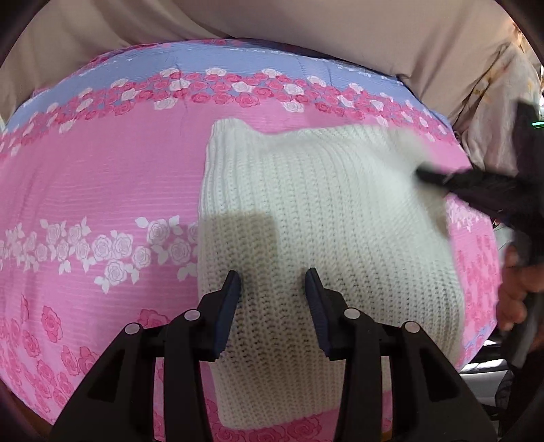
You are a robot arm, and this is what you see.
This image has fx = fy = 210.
Point to the white knit garment. (x=323, y=221)
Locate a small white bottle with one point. There isn't a small white bottle in this view.
